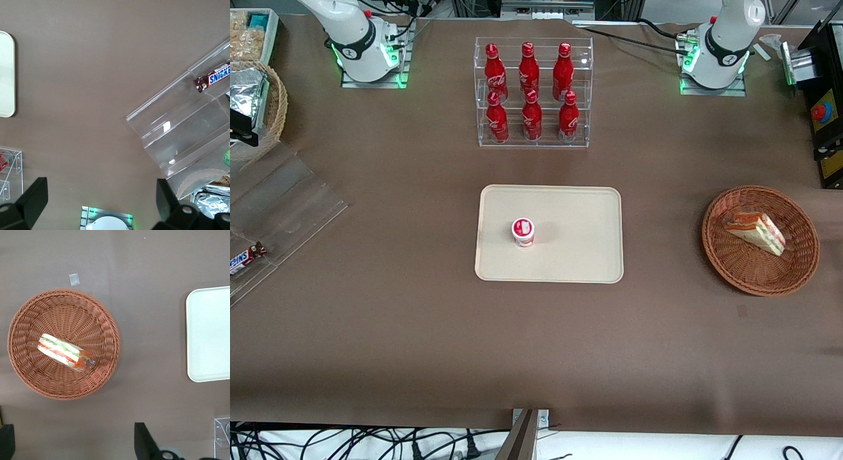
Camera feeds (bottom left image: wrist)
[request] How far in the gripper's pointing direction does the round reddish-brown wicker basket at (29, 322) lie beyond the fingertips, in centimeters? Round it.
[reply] 41 cm
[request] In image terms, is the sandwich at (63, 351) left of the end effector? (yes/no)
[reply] yes
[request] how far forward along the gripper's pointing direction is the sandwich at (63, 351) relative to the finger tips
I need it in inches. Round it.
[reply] 13 in
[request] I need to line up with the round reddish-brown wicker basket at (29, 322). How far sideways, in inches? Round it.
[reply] left 6 in
